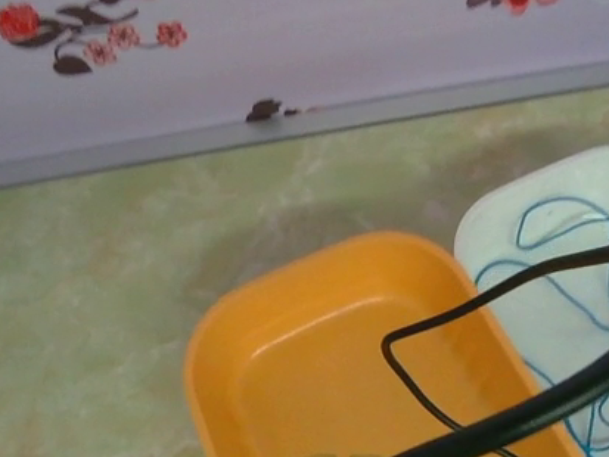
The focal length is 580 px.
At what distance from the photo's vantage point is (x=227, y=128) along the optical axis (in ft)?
1.586

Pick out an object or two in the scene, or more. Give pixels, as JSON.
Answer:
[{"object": "black cable", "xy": [558, 397]}]

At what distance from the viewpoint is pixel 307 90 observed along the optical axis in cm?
47.3

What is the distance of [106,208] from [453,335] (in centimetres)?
26.5

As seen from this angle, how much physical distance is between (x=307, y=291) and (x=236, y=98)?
7.67 inches

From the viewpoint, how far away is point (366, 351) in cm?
35.8

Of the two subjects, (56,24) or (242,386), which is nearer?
(242,386)

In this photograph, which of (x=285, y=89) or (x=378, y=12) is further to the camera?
(x=285, y=89)

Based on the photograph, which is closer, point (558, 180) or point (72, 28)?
point (558, 180)

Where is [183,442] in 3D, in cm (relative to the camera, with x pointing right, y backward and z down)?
(-7.3, -34.7, 13.0)

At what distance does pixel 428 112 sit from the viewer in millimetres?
469

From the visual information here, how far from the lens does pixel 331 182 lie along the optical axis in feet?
1.423

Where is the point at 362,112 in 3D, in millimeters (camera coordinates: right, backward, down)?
(47, -479, -94)

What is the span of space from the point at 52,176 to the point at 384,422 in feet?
1.022

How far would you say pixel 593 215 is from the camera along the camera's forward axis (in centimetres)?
38.8

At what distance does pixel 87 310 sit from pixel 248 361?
0.398ft

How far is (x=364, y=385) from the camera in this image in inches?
13.72

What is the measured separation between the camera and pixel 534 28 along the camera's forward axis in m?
0.452
